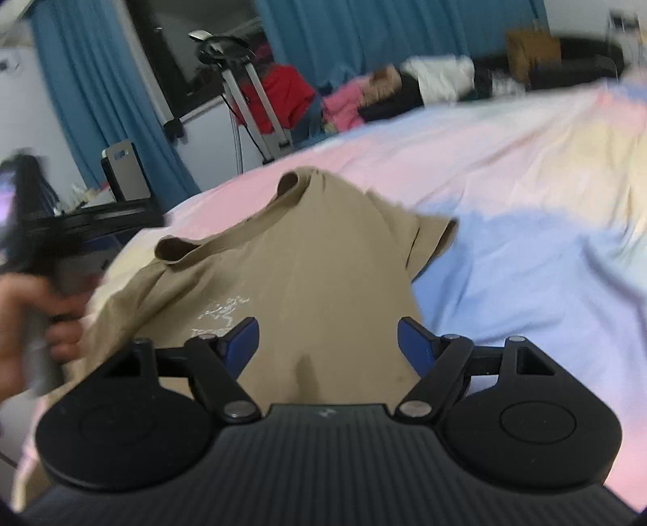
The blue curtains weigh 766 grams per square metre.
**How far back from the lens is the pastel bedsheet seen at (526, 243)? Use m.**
0.19 meters

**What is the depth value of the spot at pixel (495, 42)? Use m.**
1.27 meters

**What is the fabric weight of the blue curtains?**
766 grams per square metre

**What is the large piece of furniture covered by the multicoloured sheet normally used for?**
Sleeping

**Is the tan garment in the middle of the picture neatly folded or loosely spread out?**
Loosely spread out

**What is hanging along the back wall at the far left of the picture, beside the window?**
A blue curtain

